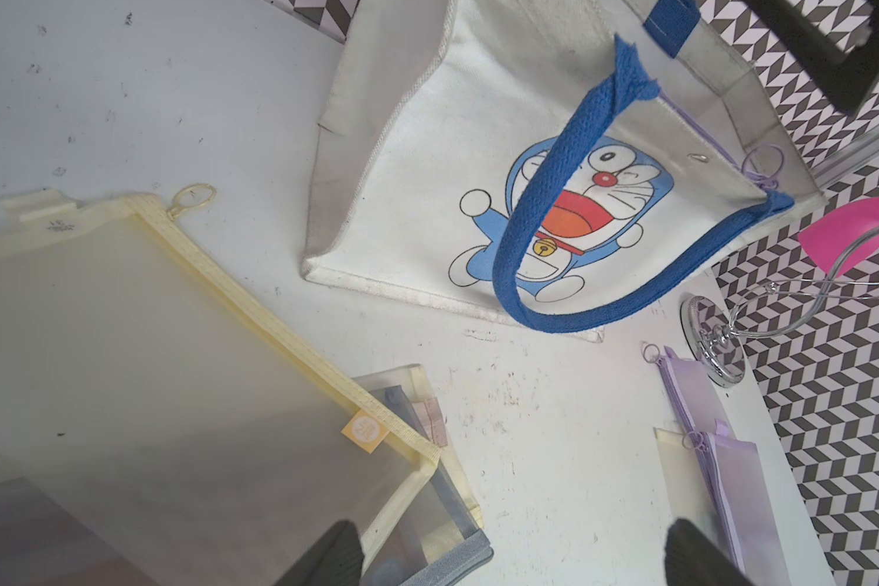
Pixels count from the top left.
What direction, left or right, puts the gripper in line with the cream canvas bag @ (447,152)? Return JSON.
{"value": "left"}

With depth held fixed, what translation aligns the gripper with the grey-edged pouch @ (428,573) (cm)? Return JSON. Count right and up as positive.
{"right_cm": -3.0, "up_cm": -13.4}

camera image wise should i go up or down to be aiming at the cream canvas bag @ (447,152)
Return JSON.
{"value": "up"}

